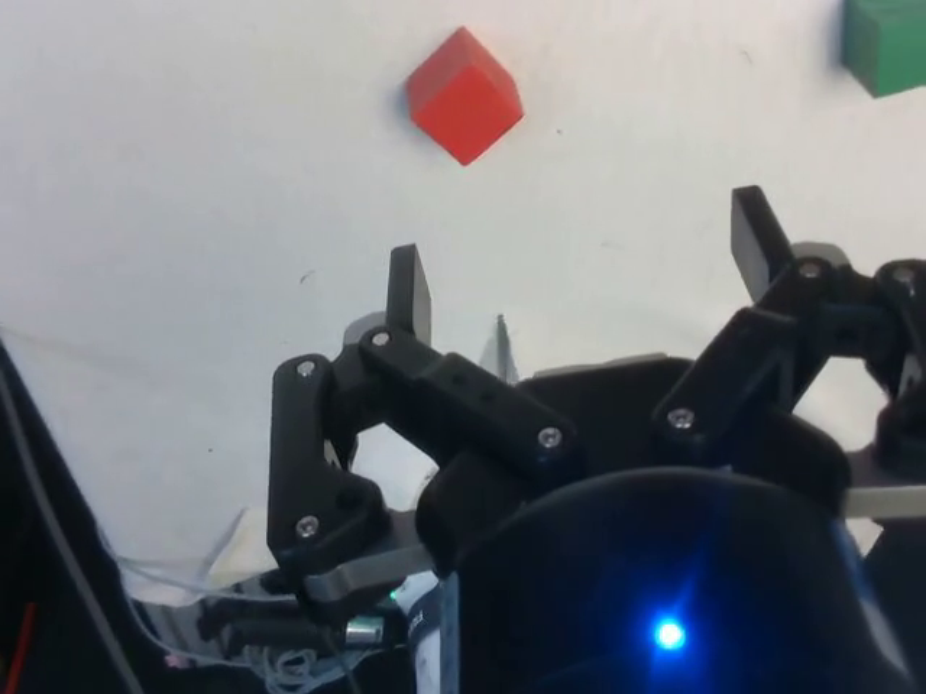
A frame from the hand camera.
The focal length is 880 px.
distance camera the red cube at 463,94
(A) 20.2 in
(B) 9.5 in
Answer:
(A) 20.2 in
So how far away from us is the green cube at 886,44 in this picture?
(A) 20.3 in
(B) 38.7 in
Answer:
(A) 20.3 in
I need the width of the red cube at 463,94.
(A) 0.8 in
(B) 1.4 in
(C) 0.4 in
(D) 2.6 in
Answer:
(D) 2.6 in
